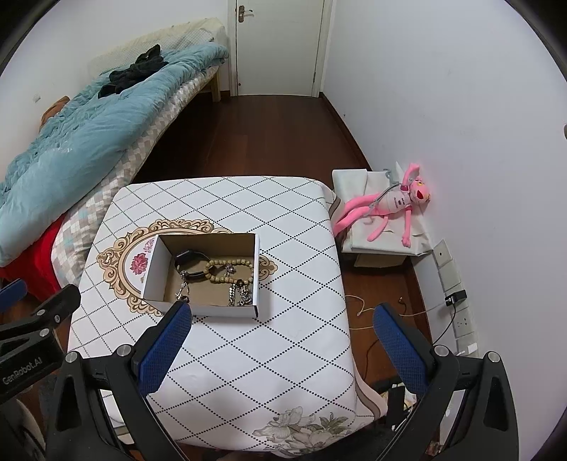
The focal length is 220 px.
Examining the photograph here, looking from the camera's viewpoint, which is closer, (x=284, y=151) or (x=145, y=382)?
(x=145, y=382)

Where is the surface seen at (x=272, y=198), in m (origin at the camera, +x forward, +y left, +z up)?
(0.486, 0.022, 0.096)

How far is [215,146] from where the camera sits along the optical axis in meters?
1.33

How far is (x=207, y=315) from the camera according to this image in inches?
12.77

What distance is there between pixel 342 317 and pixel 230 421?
254 mm

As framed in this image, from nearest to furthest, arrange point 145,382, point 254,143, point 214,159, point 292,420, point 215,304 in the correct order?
point 145,382 < point 292,420 < point 215,304 < point 214,159 < point 254,143

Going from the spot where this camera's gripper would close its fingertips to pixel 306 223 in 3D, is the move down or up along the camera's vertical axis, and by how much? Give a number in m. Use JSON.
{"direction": "up", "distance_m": 0.071}

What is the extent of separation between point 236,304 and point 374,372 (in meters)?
0.65

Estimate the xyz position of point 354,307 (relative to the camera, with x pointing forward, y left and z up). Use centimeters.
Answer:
(79.3, -28.2, -26.0)

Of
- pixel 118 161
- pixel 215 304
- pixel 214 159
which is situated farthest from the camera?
pixel 214 159

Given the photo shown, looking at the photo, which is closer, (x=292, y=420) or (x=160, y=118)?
(x=292, y=420)

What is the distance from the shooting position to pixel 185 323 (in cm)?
9.8

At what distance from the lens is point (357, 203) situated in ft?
2.63

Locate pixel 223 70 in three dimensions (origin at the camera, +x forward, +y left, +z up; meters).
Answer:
(1.612, 0.580, 1.680)

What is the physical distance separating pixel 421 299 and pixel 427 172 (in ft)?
1.67

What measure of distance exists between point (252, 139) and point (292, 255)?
1238 mm

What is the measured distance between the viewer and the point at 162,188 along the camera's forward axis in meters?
0.49

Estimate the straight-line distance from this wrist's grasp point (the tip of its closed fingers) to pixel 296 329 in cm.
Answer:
23.2

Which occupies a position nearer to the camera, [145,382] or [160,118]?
[145,382]

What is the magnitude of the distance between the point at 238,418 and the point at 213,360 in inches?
4.11

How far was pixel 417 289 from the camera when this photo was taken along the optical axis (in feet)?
2.52

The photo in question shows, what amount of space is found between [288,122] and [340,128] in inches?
16.46

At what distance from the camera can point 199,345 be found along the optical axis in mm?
305

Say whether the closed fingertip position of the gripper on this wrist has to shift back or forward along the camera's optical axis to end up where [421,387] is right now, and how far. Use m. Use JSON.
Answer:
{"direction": "back", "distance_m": 0.073}

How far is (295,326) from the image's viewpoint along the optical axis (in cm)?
33.6

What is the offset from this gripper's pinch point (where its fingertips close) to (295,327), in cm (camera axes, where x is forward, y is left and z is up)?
(20.6, -2.1, -10.4)

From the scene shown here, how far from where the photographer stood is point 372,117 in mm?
1041
